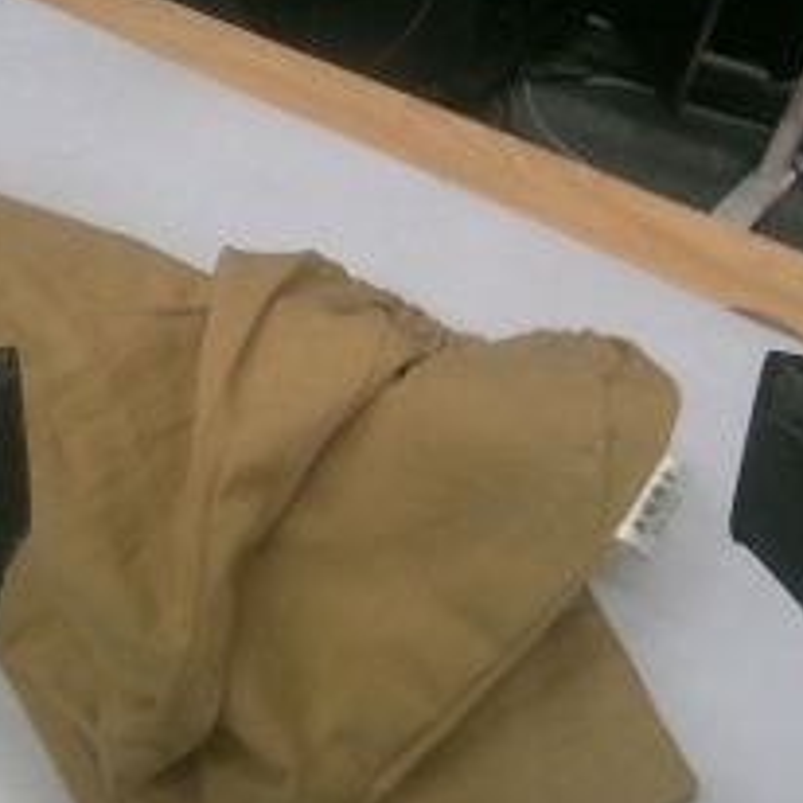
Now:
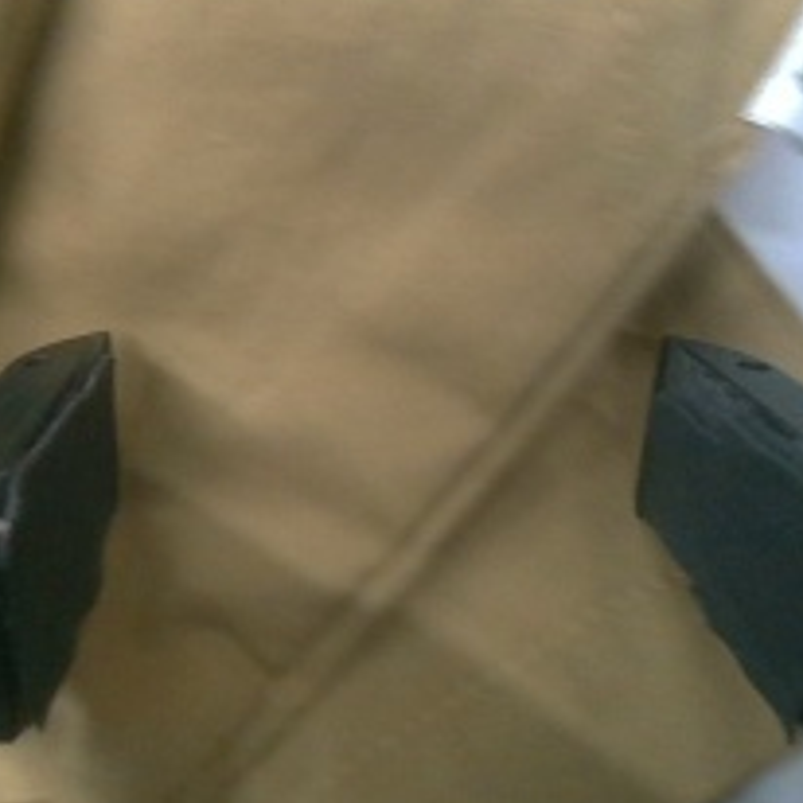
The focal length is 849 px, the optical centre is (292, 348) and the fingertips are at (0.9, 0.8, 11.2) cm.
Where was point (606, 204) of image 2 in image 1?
[557, 561]
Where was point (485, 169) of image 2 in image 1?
[508, 536]
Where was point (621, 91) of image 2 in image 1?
[567, 515]
